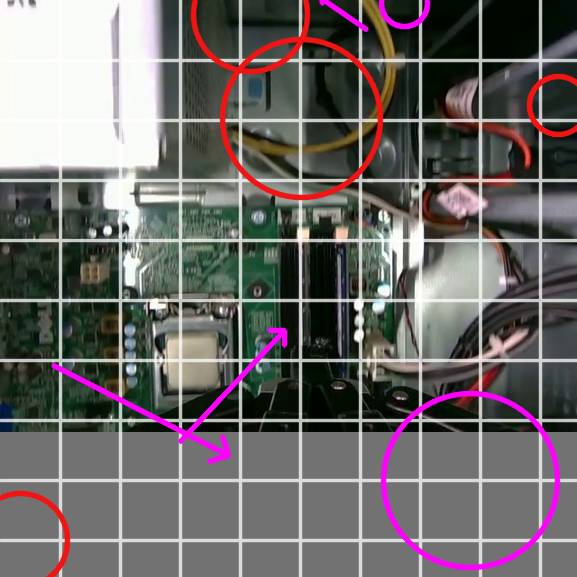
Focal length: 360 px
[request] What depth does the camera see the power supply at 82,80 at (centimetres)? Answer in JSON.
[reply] {"value_cm": 6.2}
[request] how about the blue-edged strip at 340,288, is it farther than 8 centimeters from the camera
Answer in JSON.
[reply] {"value": true}
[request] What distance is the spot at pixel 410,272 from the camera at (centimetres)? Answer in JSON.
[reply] {"value_cm": 23.0}
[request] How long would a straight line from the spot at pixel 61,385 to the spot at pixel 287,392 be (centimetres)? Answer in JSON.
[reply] {"value_cm": 17.2}
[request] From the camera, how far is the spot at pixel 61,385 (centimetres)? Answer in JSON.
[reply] {"value_cm": 20.5}
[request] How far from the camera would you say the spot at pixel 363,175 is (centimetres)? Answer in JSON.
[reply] {"value_cm": 21.9}
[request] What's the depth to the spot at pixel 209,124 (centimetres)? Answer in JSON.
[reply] {"value_cm": 12.0}
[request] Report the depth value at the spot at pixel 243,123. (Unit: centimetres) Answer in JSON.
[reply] {"value_cm": 21.5}
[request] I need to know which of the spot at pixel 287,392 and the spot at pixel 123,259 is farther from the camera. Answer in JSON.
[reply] {"value": "spot at pixel 123,259"}
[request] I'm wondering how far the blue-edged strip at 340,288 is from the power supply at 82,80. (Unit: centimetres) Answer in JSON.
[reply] {"value_cm": 15.8}
